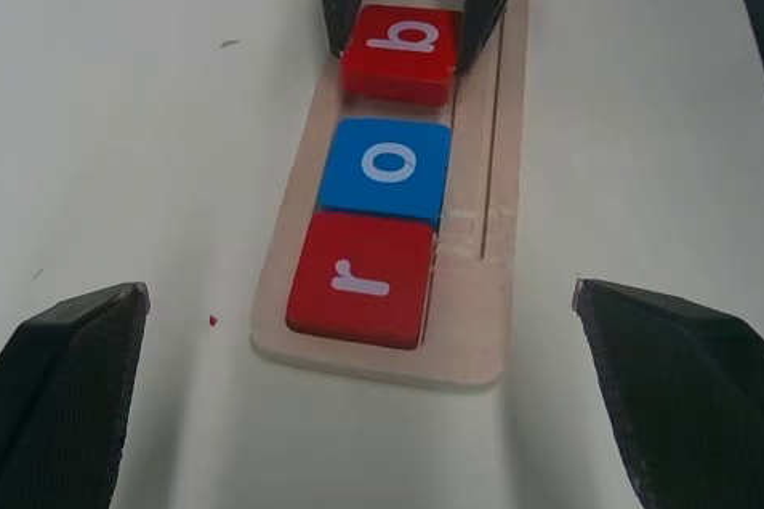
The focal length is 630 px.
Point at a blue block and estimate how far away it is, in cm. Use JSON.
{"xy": [385, 164], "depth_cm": 15.3}
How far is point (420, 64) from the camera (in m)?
0.164
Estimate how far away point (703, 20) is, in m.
0.180
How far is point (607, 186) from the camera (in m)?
0.154
